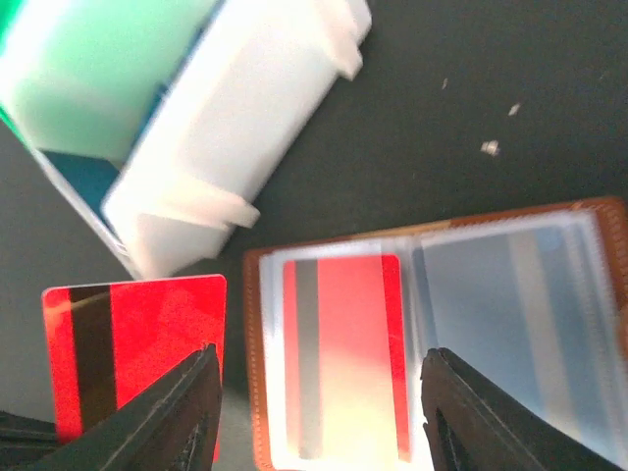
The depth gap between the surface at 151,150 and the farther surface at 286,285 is 1.8in.
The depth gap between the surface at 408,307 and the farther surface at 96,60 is 1.7in.
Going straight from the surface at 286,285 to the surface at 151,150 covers 3.2in.
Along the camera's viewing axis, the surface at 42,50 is 7.0in out.
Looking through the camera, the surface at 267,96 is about 6.2in away.
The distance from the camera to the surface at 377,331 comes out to 6.1in.
